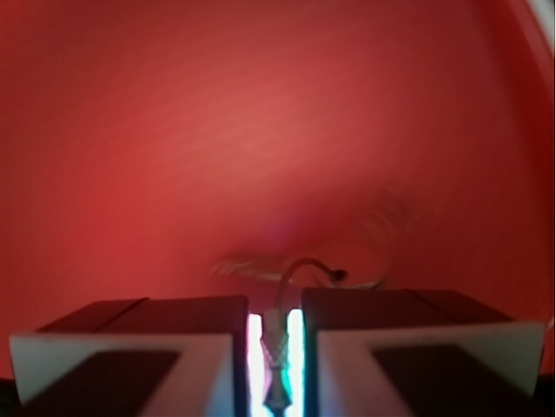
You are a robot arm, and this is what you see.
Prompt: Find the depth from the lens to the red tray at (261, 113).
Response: 11.3 cm

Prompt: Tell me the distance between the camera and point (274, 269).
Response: 11.7 cm

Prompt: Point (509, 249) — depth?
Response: 11.1 cm

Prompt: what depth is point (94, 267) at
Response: 12.2 cm

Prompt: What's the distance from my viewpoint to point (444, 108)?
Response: 10.8 cm

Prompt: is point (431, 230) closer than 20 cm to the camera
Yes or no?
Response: yes

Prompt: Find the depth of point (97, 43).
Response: 11.3 cm

